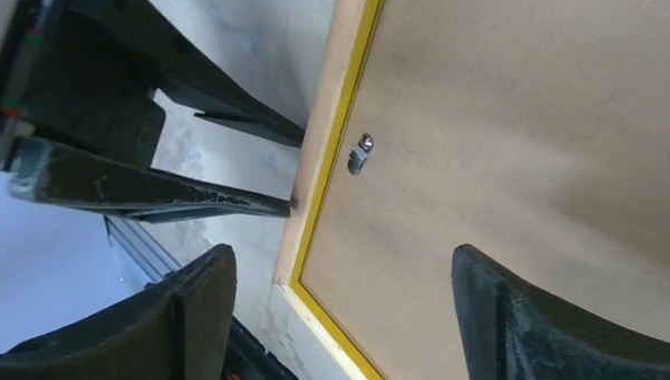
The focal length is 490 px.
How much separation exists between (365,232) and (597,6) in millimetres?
139

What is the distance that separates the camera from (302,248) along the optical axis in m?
0.278

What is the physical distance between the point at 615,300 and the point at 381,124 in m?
0.109

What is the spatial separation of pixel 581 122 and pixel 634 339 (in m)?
0.084

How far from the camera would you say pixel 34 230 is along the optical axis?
1.968 ft

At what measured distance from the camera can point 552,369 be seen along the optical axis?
0.250 feet

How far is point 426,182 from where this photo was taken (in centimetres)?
19.7

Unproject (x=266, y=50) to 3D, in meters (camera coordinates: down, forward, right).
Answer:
(-0.075, 0.268, -0.037)

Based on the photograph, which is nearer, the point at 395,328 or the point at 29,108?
the point at 29,108

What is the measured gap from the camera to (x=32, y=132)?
178 mm

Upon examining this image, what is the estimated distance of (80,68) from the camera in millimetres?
189

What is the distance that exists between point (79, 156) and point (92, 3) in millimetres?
54

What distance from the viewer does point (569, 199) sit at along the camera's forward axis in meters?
0.153

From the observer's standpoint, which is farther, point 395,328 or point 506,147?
point 395,328

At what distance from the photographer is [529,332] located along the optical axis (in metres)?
0.086

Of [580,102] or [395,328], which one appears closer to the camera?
[580,102]

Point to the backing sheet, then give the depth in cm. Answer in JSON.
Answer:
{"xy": [561, 129], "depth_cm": 14.8}

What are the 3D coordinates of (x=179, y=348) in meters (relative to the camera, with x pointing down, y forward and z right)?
(0.032, 0.100, -0.032)
